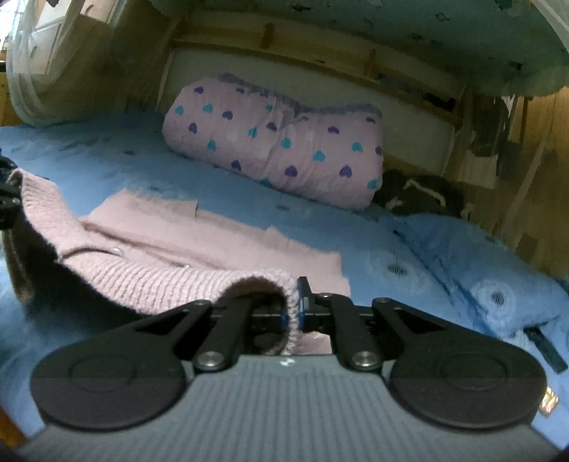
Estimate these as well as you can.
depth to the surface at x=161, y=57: 125.6 cm
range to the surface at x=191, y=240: 36.4 cm
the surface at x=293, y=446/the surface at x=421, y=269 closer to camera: the surface at x=293, y=446
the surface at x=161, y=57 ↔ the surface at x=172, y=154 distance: 85.7 cm
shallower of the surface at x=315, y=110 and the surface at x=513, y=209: the surface at x=513, y=209
